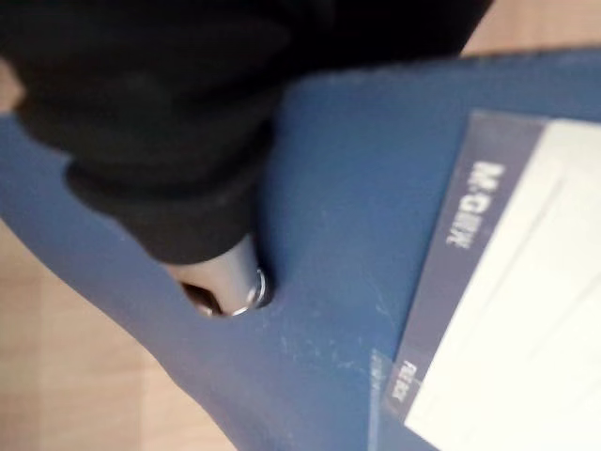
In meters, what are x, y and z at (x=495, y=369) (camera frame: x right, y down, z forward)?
(0.050, 0.031, 0.072)

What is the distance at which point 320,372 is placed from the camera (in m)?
0.12

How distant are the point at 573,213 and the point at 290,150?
0.05m

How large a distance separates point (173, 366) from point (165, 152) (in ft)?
0.64

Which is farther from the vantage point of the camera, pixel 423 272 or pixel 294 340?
pixel 294 340

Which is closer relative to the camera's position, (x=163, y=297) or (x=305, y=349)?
(x=305, y=349)

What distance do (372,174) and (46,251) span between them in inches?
8.96

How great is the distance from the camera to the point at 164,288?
14.3 cm

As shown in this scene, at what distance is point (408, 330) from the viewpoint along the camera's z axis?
0.263 ft

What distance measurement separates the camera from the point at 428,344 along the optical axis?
0.08 metres

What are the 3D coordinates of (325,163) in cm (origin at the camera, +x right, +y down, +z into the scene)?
(0.9, -1.7, 6.6)

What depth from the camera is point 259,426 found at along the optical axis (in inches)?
7.53

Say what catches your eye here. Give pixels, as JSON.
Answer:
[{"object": "blue folder", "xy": [357, 236]}]

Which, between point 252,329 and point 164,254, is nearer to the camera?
point 164,254

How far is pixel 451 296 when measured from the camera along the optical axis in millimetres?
67

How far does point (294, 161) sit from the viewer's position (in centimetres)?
7.0

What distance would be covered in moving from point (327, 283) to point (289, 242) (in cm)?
1.6

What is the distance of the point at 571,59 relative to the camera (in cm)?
3.9
